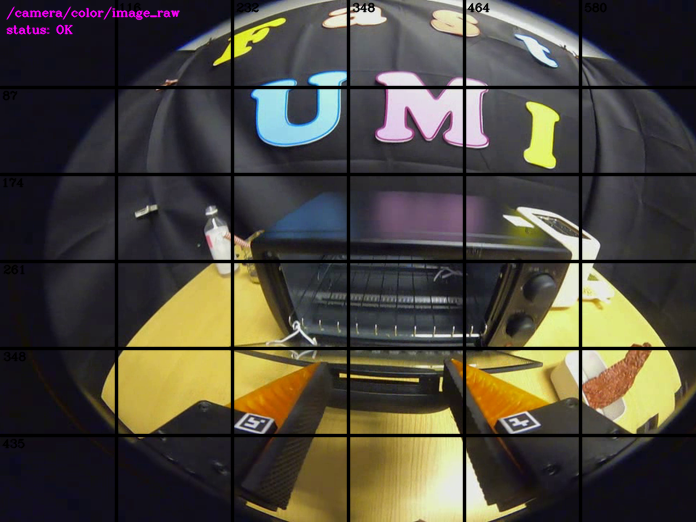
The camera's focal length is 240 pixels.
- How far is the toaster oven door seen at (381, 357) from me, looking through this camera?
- Maybe 28.8 cm.
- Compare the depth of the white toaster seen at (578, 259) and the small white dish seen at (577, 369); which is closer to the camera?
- The small white dish is in front.
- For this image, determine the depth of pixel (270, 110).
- That's 58.8 cm.
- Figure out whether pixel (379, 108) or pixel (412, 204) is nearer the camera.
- Pixel (412, 204) is closer.
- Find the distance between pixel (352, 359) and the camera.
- Maybe 29.1 cm.
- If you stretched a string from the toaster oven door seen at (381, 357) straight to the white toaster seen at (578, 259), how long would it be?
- Approximately 37.1 cm.
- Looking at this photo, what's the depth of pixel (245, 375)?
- I'd estimate 28.1 cm.
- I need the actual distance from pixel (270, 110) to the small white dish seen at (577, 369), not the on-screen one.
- Straight line: 99.1 cm.
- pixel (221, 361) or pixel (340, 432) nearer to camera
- I'd say pixel (340, 432).
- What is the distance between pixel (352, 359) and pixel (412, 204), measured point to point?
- Close to 25.2 cm.
